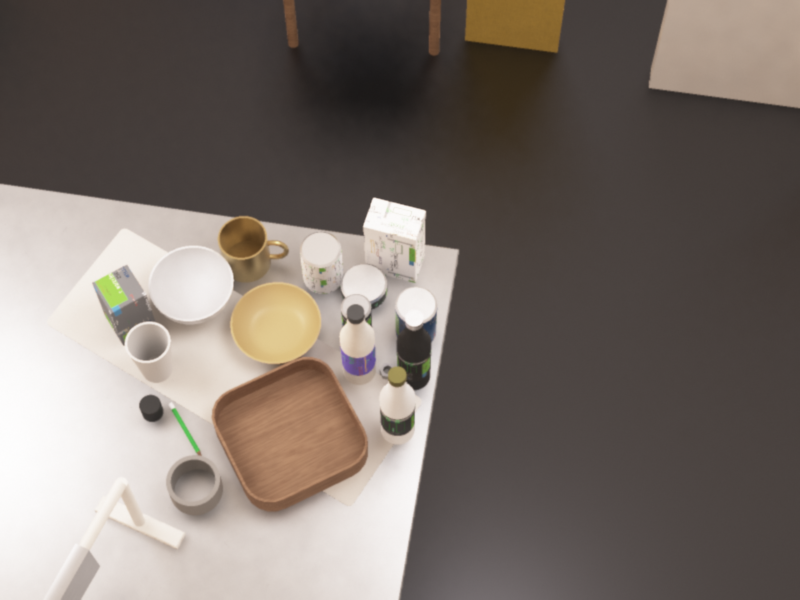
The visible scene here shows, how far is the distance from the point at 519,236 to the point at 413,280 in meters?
1.07

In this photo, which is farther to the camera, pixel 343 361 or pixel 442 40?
pixel 442 40

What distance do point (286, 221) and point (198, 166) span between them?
28.5cm

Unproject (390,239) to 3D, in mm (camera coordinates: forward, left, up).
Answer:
(2693, 17, 107)

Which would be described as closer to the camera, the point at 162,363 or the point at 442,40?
the point at 162,363

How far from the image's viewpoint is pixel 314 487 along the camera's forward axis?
2.60 m

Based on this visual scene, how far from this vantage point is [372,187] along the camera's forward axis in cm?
389.9

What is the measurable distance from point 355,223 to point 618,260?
26.24 inches

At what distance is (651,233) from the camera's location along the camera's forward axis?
3.83 m

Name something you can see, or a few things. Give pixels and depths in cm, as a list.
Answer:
- bottle (415,351): 258.1 cm
- pen (185,429): 267.4 cm

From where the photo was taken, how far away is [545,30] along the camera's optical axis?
4009mm

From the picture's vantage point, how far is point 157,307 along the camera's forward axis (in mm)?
2720

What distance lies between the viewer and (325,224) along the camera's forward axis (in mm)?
3850

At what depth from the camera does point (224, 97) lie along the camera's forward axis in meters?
4.03

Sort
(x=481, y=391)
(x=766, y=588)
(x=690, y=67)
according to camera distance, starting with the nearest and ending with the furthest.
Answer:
(x=766, y=588)
(x=481, y=391)
(x=690, y=67)

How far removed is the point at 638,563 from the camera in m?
3.44

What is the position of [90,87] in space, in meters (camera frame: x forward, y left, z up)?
(4.045, 0.822, 0.564)

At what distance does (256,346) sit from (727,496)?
1326 millimetres
